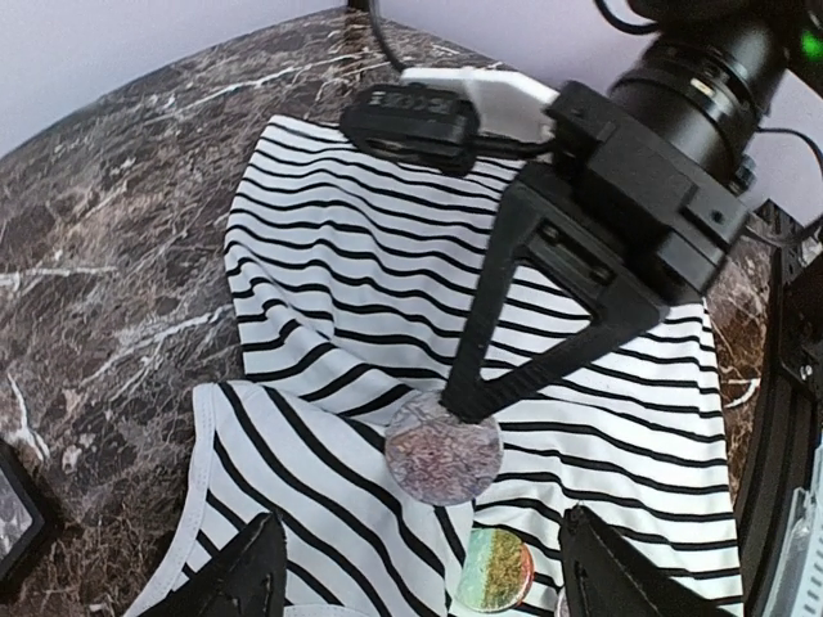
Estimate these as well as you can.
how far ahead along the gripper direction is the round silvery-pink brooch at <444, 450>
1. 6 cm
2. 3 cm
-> 1. 6 cm
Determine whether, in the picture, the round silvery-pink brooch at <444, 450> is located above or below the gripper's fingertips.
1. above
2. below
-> 1. above
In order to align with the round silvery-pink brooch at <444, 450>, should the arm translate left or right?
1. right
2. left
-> 1. right
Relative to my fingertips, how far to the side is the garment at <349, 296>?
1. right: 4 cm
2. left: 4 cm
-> 2. left: 4 cm
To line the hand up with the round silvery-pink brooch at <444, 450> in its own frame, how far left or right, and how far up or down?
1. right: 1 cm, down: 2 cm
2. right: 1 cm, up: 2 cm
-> 1. right: 1 cm, down: 2 cm
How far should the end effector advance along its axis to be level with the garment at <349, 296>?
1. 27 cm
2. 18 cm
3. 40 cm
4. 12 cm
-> 2. 18 cm
